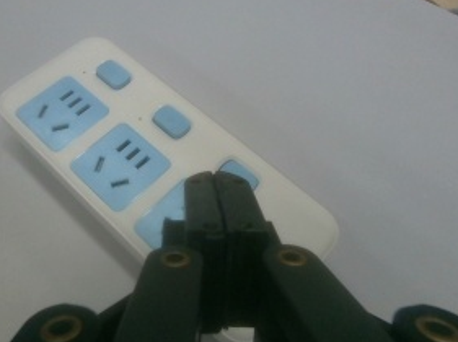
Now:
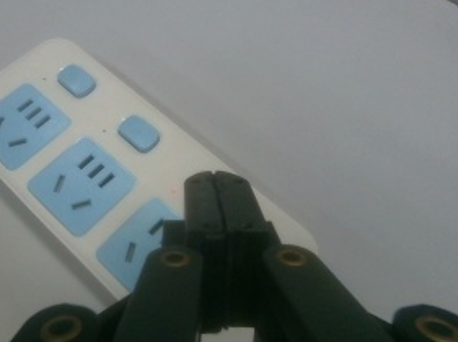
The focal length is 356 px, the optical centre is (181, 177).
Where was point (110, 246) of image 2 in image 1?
[147, 221]
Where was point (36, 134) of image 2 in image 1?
[77, 120]
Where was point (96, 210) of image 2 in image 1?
[134, 189]
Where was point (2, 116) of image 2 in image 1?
[46, 104]
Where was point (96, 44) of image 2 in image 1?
[126, 46]
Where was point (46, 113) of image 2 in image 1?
[86, 102]
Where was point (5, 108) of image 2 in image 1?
[49, 97]
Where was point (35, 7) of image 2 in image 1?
[69, 12]
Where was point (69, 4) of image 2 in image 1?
[100, 9]
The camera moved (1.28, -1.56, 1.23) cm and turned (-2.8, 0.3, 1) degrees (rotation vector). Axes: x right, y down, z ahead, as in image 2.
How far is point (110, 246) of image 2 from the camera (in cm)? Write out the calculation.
Match in image 1: (147, 221)
Lens distortion: small
Without the rotation = (147, 221) rotated by (2.8, -0.3, -1) degrees = (146, 204)
Disparity in y = 204 - 246 = -42 px
Pixels from centre = 204 - 177 = 27 px
Depth = (focal length × move down - pixels from centre × move ahead) / disparity = (356 × (-1.56) - 27 × 1.23) / (-42) = (-555.36 - 33.21) / (-42) = -588.57 / (-42) = 14.0 cm
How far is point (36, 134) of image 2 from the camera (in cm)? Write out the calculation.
Match in image 1: (77, 120)
Lens distortion: small
Without the rotation = (77, 120) rotated by (2.8, -0.3, -1) degrees = (73, 104)
Disparity in x = 73 - 36 = 37 px
Pixels from centre = 73 - 181 = -108 px
Depth = (focal length × move right - pixels from centre × move ahead) / disparity = (356 × 1.28 - (-108) × 1.23) / 37 = (455.68 - (-132.84)) / 37 = 588.52 / 37 = 15.9 cm
